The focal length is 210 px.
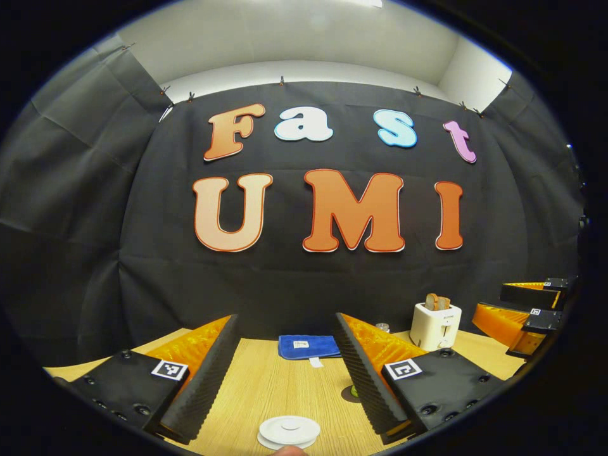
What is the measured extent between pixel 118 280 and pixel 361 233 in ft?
3.192

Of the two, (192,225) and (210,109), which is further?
(210,109)

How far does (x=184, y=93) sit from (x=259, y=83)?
1.616 ft

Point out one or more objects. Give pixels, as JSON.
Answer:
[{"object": "wooden table", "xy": [271, 386]}]

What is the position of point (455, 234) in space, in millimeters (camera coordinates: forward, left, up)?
(668, -630, -26)

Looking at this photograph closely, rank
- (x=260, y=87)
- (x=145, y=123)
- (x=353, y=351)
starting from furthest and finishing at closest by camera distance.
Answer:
(x=260, y=87), (x=145, y=123), (x=353, y=351)

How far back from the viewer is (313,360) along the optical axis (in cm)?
51.7

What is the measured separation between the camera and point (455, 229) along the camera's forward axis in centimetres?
67.0

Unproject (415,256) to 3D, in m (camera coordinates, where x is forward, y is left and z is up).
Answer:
(0.674, -0.420, -0.119)

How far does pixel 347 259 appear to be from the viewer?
2.223ft

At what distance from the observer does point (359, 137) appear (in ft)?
2.435

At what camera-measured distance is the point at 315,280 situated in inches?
26.52

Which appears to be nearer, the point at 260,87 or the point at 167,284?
the point at 167,284

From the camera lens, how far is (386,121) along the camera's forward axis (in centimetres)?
75.6

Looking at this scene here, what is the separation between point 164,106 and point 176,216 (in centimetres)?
79.4

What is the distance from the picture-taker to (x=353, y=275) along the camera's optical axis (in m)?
0.673

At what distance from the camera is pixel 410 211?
27.20 inches

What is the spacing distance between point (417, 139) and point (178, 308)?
1.324 metres
